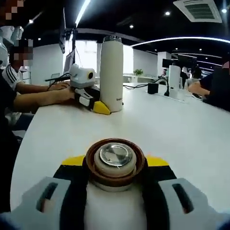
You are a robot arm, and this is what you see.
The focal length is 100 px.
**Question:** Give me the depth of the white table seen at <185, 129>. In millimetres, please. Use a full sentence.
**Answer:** Seen from the camera, the white table seen at <185, 129> lies at a depth of 189mm.

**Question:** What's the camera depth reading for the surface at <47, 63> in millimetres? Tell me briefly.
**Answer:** The depth of the surface at <47, 63> is 3134mm.

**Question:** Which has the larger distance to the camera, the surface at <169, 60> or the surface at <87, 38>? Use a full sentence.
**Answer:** When the surface at <169, 60> and the surface at <87, 38> are compared by camera distance, the farther is the surface at <87, 38>.

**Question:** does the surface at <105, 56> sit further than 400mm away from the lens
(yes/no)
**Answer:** No

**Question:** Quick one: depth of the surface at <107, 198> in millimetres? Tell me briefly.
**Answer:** Measured from the camera, the surface at <107, 198> is 76mm away.

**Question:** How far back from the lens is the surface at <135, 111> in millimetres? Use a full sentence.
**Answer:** Along the camera's viewing axis, the surface at <135, 111> is 287mm out.

